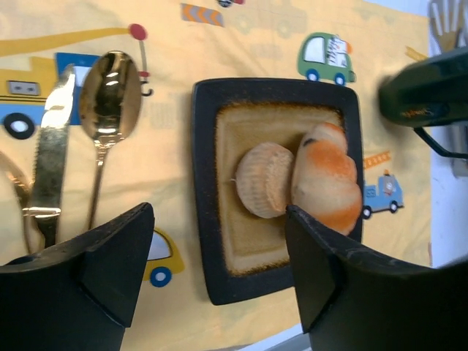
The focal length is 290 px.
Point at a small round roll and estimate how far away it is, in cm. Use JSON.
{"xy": [264, 172], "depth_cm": 23.4}
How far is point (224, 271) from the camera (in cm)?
25.0
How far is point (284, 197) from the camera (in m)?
0.25
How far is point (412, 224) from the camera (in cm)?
41.2
